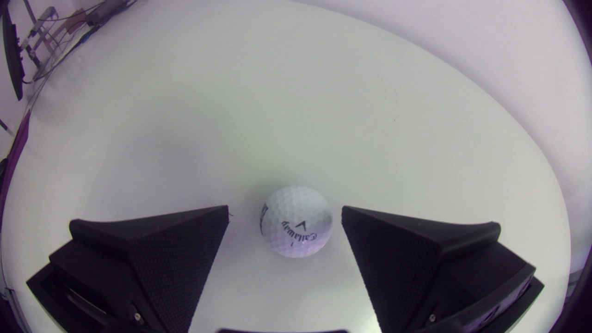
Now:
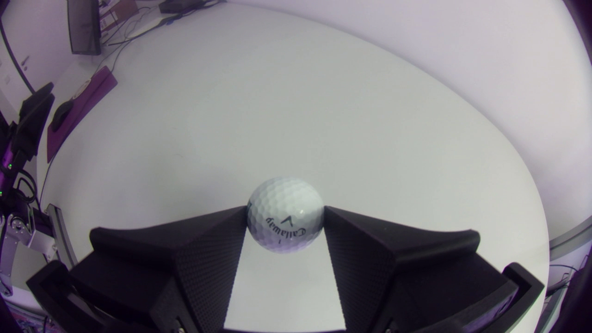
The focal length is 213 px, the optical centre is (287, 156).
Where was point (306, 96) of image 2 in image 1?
[171, 162]
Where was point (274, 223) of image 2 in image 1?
moved
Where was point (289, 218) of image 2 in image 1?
moved
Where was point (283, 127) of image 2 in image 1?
hidden
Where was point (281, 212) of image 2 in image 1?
moved
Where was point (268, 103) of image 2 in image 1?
[114, 186]
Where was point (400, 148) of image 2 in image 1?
hidden
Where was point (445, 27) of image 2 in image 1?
out of view
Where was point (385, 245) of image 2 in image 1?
on the gripper
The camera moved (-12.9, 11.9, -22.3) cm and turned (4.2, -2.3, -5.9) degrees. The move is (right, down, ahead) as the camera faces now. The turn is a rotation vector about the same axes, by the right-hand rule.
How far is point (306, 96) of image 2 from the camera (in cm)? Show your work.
Match in image 1: (171, 162)
Lens distortion: too large to triangulate
Estimated depth ≈ 38.9 cm
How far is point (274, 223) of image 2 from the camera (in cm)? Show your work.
Match in image 1: it moved, so can't triangulate
Estimated depth ≈ 12.0 cm
